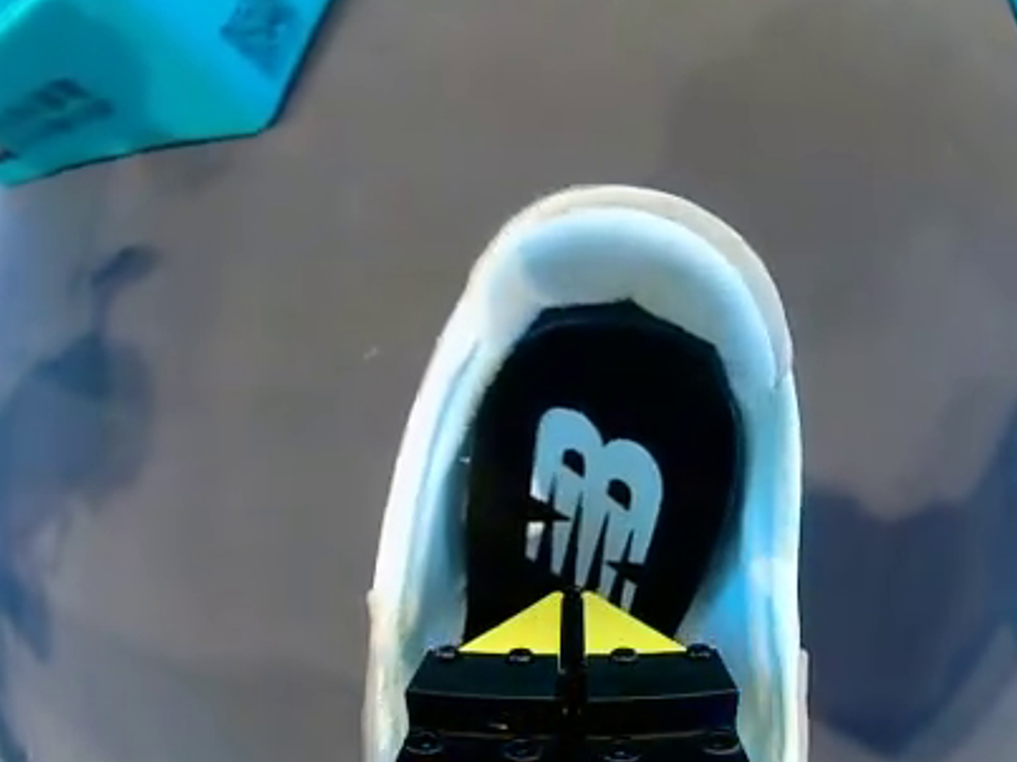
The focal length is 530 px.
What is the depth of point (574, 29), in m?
0.19
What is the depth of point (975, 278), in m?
0.18
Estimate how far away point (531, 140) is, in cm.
19.2
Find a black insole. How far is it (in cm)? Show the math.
Location: (604, 468)
Endpoints: (470, 470), (738, 470)
Size in the image = 738 − 470 = 268 px
Actual size ≈ 5.4 cm
Distance = focal length × actual size ÷ size in the image = 530 × 5.4 ÷ 268 = 10.7 cm
